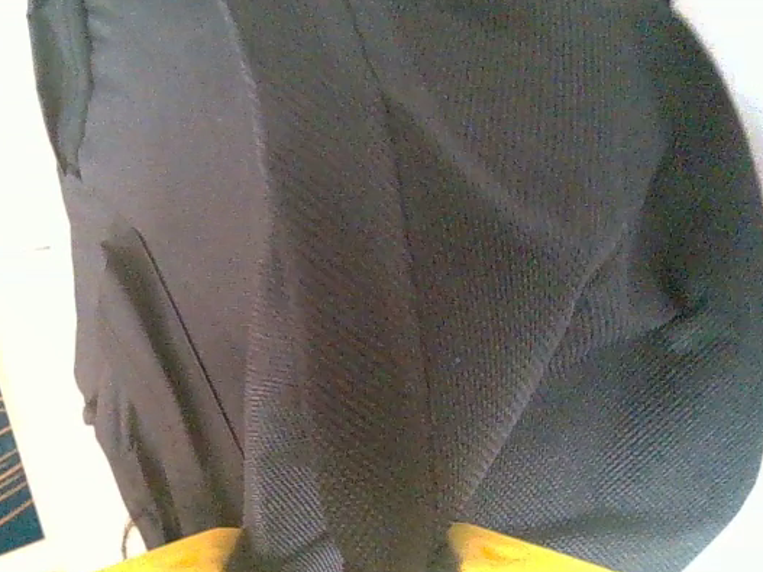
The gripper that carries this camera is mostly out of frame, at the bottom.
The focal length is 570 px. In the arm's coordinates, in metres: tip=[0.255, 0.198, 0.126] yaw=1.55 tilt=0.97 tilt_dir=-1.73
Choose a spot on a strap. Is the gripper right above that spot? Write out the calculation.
Strap: pixel (342, 354)
Going straight down, the gripper lands at: (339, 556)
Offset right in the image: about -0.006 m
Offset up in the image: about 0.032 m
Image right, in the arm's axes = (cos(yaw), sin(yaw)) = (cos(1.55), sin(1.55)) = (0.021, 1.000)
Image up, in the arm's axes = (-sin(yaw), cos(yaw)) = (-1.000, 0.021)
Move = offset right * image right + offset up * image up = -0.006 * (0.021, 1.000) + 0.032 * (-1.000, 0.021) = (-0.032, -0.005) m
Goal = tip + move = (0.255, 0.198) + (-0.032, -0.005) = (0.223, 0.193) m
Distance to move = sqrt((-0.032)^2 + (-0.005)^2) = 0.032 m
Lined up (within 0.02 m)? 0.032 >= 0.02, so no
